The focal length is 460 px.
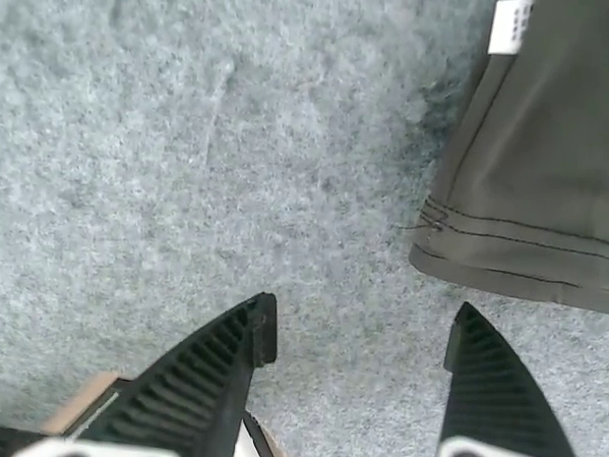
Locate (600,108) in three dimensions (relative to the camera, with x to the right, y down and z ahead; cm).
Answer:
(9.3, -3.8, 14.4)

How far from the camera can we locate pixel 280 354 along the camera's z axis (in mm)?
221

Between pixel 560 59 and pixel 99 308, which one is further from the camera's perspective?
pixel 99 308

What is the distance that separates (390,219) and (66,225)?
5.37 inches

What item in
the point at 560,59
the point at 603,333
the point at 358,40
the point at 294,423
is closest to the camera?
the point at 560,59

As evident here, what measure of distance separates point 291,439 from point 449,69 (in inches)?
7.68

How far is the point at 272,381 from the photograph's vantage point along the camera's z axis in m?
0.227

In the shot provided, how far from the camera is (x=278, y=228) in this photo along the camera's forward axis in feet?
0.635

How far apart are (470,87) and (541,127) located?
0.086 feet

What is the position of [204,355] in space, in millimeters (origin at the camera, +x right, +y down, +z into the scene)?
(-22, 28, 103)

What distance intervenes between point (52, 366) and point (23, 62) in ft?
0.469

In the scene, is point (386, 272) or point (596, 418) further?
point (596, 418)

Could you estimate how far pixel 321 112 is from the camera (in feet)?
0.570

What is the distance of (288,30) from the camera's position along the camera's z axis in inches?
6.39

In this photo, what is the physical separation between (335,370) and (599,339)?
0.125m

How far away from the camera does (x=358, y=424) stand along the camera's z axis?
0.785ft

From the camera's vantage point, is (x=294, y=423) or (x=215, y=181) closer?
(x=215, y=181)

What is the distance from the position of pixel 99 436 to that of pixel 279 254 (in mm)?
125

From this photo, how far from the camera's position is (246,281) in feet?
0.670

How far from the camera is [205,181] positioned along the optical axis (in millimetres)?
186

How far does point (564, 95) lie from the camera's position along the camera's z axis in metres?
0.142

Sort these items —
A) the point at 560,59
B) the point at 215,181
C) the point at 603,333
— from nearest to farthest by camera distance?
the point at 560,59
the point at 215,181
the point at 603,333

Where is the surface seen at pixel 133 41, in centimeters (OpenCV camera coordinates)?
(-6.1, -6.7, 16.5)
